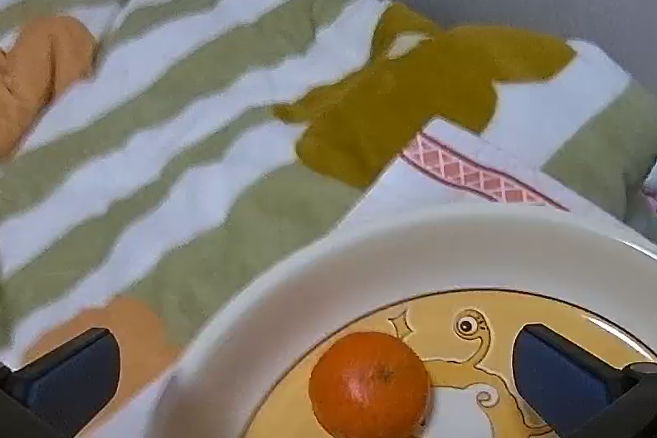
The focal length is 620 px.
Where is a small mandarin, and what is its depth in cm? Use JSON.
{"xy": [371, 388], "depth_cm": 17.1}
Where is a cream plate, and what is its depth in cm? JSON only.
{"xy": [450, 250], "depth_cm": 20.9}
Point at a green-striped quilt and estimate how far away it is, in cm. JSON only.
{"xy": [51, 146], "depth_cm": 59.5}
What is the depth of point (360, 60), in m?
0.587
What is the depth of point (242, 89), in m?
0.598
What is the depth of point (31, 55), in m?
0.651
